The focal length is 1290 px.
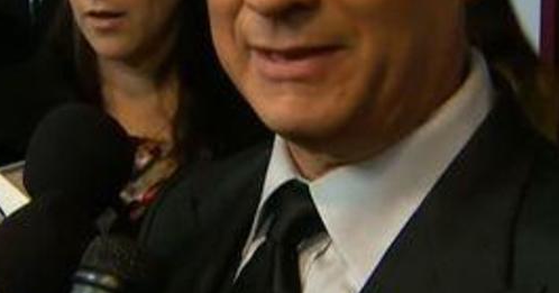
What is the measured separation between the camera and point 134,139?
1734mm

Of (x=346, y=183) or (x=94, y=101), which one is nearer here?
(x=346, y=183)

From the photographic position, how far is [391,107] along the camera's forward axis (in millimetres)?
933

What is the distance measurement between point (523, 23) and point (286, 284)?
85 cm

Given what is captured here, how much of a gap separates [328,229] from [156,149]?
2.63 ft

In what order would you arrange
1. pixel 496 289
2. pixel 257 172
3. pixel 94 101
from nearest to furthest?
pixel 496 289
pixel 257 172
pixel 94 101

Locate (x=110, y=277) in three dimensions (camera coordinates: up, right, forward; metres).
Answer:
(-0.08, -0.10, 0.80)

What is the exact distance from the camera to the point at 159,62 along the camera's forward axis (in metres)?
1.79

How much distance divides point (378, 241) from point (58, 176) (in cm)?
32

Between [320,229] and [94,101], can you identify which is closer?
[320,229]

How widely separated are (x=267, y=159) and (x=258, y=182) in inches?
1.1

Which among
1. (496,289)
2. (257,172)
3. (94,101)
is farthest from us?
(94,101)

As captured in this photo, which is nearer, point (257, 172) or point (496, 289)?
point (496, 289)

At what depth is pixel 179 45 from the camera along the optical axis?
1.79 meters

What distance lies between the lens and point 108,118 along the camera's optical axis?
1.20 metres

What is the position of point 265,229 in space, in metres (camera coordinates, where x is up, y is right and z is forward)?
(-0.07, -0.01, 1.06)

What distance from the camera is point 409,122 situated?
0.95m

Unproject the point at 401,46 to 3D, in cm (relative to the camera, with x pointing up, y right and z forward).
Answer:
(7, 9, 92)

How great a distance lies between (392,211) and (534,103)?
0.25 metres

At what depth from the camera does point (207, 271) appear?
3.57 ft

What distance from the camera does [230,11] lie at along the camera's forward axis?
3.08 feet

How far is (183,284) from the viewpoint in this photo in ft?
3.61

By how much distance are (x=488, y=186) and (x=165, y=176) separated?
2.75 ft
